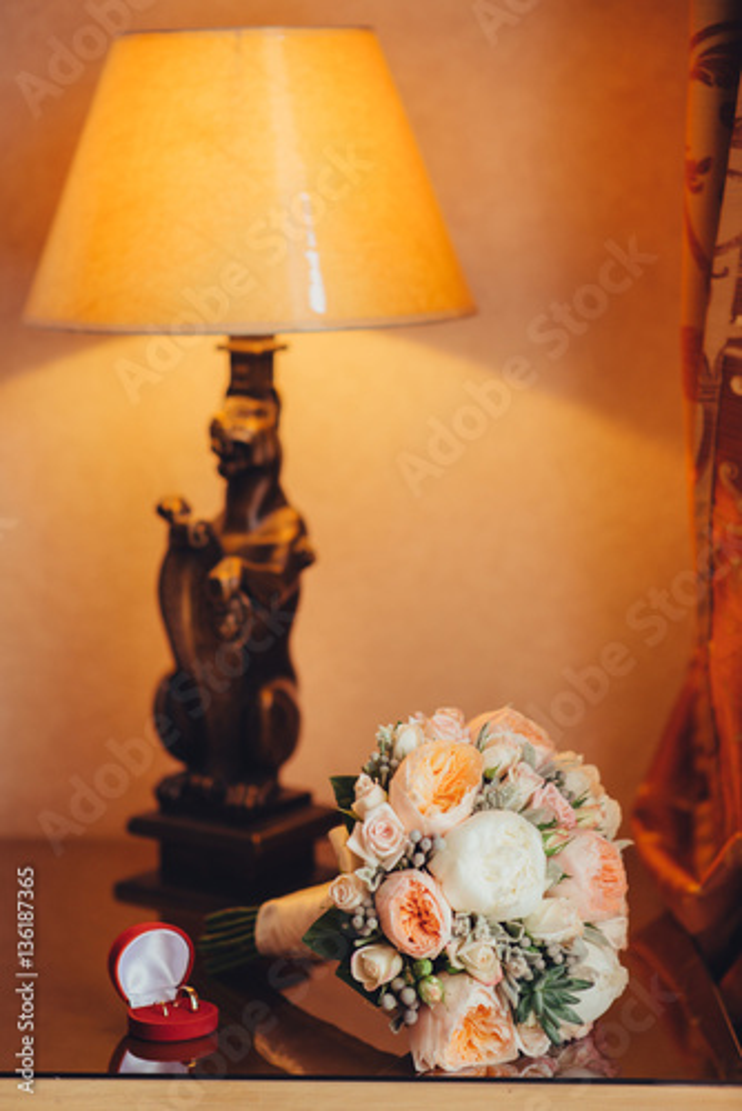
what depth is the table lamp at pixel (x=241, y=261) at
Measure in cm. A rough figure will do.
Approx. 121 centimetres.

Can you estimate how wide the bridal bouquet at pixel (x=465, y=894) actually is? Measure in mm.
Approx. 221 millimetres.

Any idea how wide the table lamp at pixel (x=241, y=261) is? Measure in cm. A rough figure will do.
Approx. 26 centimetres.

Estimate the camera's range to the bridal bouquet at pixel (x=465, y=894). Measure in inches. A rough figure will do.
Approx. 42 inches.

